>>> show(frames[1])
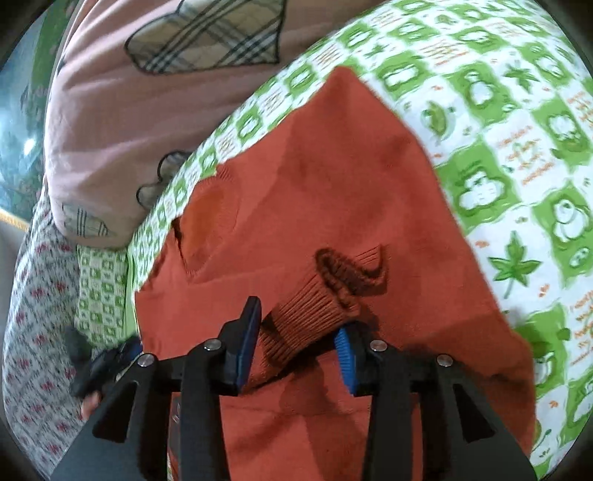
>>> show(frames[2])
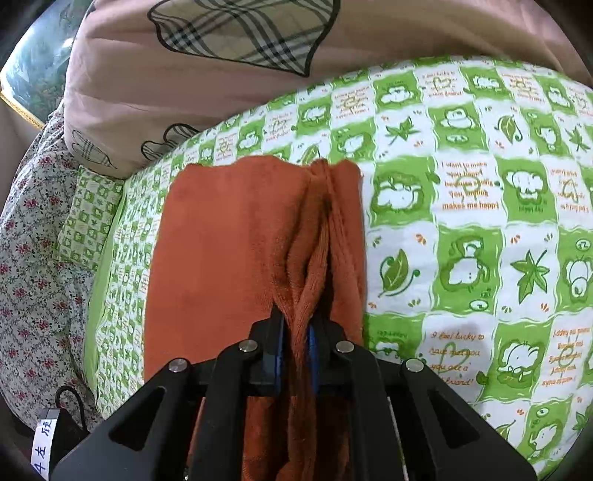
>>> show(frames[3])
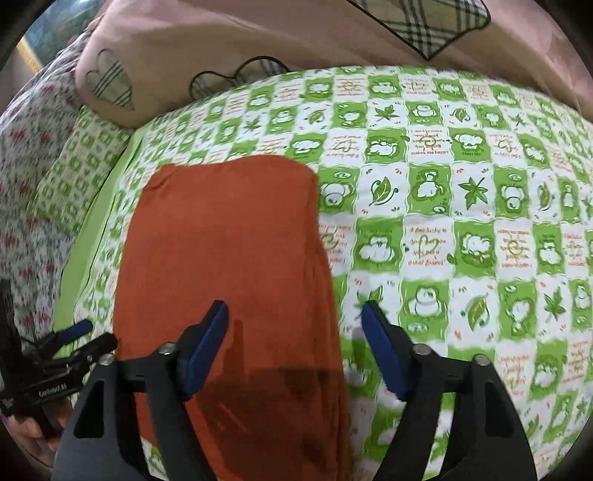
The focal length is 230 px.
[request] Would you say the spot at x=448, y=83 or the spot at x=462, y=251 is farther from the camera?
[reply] the spot at x=448, y=83
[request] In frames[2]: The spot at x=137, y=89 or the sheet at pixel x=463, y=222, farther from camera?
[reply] the spot at x=137, y=89
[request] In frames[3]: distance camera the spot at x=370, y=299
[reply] ~15.7 centimetres
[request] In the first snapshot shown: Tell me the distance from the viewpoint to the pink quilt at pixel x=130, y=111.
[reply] ~21.6 centimetres
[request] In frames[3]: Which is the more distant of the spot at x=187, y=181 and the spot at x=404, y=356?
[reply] the spot at x=187, y=181
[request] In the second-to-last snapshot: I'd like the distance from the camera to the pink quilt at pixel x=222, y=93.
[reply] ~22.6 centimetres
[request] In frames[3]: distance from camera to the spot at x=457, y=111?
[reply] ~15.7 centimetres
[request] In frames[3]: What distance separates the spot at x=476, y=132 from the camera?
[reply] ~14.1 centimetres
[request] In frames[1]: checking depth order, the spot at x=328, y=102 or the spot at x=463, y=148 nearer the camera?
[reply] the spot at x=463, y=148
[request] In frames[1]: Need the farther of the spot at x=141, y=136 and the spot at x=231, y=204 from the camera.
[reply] the spot at x=141, y=136
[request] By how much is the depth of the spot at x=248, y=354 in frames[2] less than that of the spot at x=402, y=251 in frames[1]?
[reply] 2.8 centimetres
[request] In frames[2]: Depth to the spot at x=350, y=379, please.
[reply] ~6.3 centimetres
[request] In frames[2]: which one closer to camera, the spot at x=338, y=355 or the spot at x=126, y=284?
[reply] the spot at x=338, y=355
